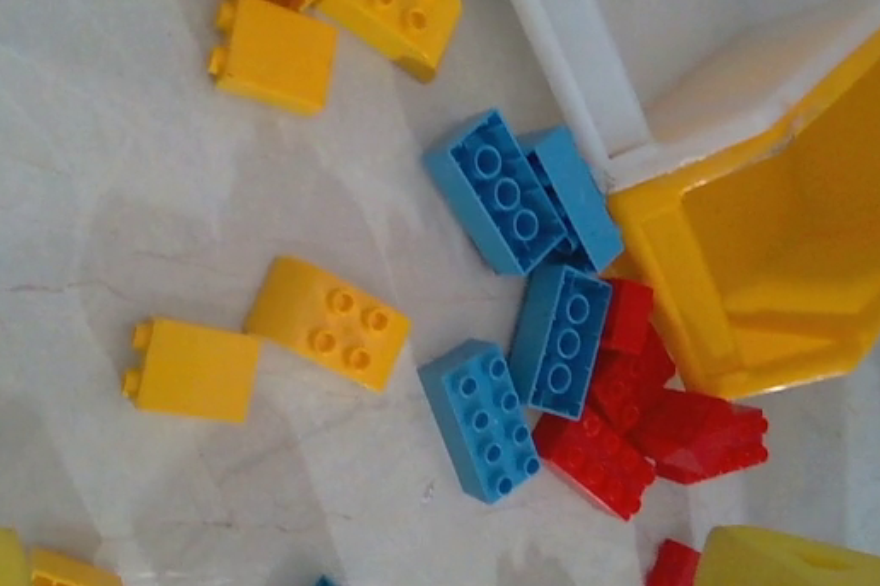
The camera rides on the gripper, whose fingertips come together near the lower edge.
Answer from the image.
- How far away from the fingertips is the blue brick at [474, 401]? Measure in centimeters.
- 19.2 cm
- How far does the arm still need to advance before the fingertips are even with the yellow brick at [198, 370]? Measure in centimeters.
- 13.0 cm
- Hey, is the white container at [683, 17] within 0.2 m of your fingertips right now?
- no
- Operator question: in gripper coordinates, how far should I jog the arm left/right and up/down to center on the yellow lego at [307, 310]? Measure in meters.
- left: 0.018 m / down: 0.035 m
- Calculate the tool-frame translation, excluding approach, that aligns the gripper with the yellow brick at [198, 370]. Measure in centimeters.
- left: 5.5 cm / down: 4.8 cm
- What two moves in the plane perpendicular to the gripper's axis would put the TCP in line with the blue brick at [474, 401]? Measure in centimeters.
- right: 4.9 cm / down: 8.4 cm
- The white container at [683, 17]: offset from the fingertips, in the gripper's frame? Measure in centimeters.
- right: 17.0 cm / up: 5.7 cm / forward: 31.0 cm
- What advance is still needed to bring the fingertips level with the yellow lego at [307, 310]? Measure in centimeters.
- 15.1 cm
